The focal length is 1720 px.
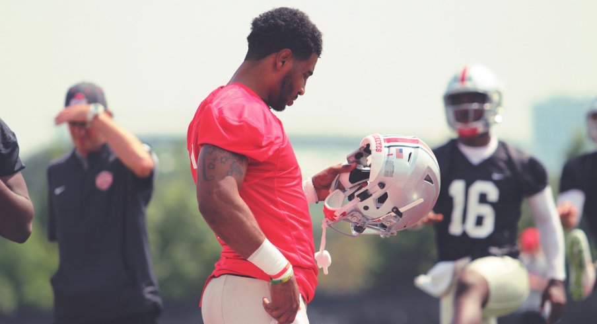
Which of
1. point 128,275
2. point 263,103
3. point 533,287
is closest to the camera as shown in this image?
point 263,103

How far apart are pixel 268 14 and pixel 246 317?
1.49m

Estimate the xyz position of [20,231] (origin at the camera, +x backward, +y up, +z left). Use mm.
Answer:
(-7953, -319, 1283)

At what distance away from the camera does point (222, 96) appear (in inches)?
302

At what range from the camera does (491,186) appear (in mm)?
13289

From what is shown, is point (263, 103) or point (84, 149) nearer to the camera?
point (263, 103)

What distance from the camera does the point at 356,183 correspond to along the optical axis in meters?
8.37

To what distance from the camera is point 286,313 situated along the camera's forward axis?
737cm

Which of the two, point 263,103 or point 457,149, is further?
point 457,149

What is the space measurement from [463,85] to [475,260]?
1.73 metres

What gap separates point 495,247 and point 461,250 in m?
0.26

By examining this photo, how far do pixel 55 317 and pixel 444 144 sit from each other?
370cm

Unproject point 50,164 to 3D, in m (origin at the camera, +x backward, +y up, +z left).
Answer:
(-12.98, -0.02, 1.87)

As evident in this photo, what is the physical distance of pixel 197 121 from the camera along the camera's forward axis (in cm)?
789

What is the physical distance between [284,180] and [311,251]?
1.35 ft

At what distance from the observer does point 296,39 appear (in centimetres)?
793

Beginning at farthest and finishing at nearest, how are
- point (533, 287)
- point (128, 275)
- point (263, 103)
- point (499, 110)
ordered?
point (533, 287) → point (499, 110) → point (128, 275) → point (263, 103)

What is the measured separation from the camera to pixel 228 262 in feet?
25.5

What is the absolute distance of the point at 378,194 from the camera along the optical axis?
8.24 metres

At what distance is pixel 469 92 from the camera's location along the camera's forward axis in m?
14.0

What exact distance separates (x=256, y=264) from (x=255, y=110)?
0.71m

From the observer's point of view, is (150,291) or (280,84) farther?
(150,291)

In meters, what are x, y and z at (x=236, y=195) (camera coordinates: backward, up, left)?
(-7.20, -0.14, 0.26)
